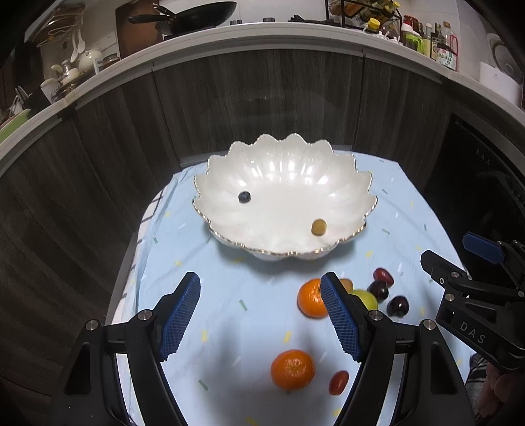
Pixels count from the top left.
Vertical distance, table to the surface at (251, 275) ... 0 centimeters
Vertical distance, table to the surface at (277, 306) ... 0 centimeters
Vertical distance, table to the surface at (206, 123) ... 5 centimeters
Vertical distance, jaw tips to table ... 12 centimeters
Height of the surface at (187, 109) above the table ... 10 centimeters
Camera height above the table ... 24 centimeters
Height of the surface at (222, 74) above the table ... 19 centimeters
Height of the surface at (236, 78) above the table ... 17 centimeters
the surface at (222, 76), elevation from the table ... 18 centimeters
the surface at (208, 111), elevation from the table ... 9 centimeters
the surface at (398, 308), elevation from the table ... 2 centimeters
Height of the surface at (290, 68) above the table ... 20 centimeters
